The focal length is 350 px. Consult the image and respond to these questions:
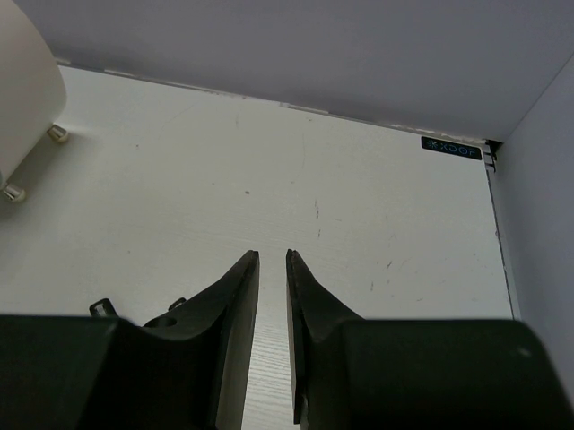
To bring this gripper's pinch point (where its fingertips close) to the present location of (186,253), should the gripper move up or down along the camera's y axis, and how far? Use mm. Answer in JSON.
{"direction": "down", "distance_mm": 29}

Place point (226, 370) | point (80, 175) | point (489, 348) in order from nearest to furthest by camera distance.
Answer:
point (489, 348) → point (226, 370) → point (80, 175)

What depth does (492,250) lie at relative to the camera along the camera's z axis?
51.6 centimetres

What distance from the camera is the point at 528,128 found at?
595 mm

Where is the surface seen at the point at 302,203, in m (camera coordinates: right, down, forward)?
(0.024, -0.025, 0.538)

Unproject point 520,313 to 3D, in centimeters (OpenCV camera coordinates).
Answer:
(31.8, 12.7, 47.3)

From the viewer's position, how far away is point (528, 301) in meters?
0.481

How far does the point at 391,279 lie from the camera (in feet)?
1.563

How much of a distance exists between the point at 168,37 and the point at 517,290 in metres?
0.707

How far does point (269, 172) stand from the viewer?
569 millimetres

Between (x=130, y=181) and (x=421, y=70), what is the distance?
508 mm

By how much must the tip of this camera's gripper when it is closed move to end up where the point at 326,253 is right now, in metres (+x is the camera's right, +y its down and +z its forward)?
(0.060, 0.029, 0.342)

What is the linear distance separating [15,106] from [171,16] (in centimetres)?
30.0

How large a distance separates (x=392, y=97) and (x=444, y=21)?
14.6 centimetres

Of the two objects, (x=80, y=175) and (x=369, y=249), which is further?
(x=80, y=175)

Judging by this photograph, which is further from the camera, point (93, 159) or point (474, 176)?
point (474, 176)

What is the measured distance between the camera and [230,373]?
0.252 ft

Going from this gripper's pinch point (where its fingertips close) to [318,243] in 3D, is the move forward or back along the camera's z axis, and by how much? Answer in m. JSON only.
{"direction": "forward", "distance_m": 0.351}

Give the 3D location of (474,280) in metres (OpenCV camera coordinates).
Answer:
(0.261, 0.084, 0.485)

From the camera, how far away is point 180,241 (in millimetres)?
484

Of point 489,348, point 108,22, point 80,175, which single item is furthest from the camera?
point 108,22

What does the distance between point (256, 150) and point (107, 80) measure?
1.129 ft

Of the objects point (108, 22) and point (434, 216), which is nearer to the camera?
point (434, 216)

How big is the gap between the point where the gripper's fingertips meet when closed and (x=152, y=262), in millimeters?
361

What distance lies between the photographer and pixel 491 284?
0.483 metres

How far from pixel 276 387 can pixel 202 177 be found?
1.067 ft

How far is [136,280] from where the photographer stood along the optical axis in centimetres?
44.7
